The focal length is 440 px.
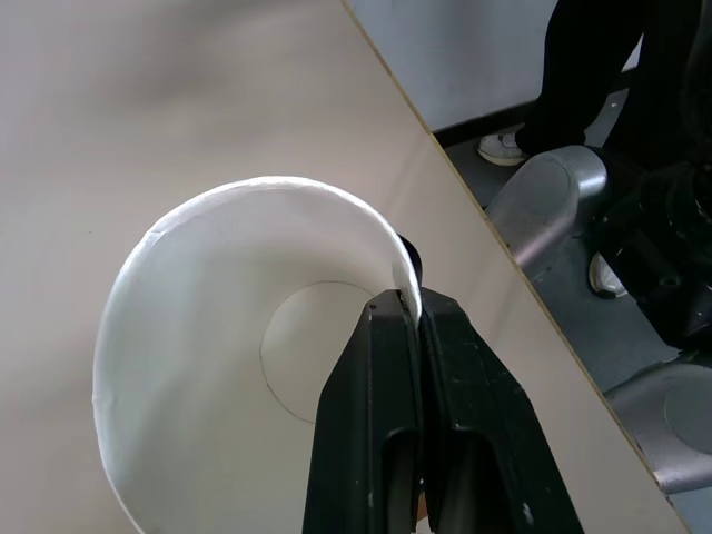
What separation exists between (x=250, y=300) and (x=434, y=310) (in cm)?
7.4

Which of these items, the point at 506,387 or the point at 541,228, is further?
the point at 541,228

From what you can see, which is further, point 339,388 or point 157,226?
point 157,226

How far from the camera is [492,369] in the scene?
6.7 cm

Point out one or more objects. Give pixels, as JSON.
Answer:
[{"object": "cup", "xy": [224, 335]}]

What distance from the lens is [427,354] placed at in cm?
7.0

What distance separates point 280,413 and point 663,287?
354mm

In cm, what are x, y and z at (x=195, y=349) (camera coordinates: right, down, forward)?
(-4.3, 2.2, 11.8)

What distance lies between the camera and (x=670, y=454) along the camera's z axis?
0.383 metres

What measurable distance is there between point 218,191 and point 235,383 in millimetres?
68

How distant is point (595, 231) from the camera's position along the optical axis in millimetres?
423

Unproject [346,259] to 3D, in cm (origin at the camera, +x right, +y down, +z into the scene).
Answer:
(-0.3, -0.3, 12.4)

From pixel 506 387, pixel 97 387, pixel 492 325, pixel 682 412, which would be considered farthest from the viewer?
pixel 682 412

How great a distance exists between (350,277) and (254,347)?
40 mm

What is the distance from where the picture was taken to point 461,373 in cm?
6.5

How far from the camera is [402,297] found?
86 mm

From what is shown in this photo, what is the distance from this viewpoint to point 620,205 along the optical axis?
0.387m

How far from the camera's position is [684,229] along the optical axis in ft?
1.088
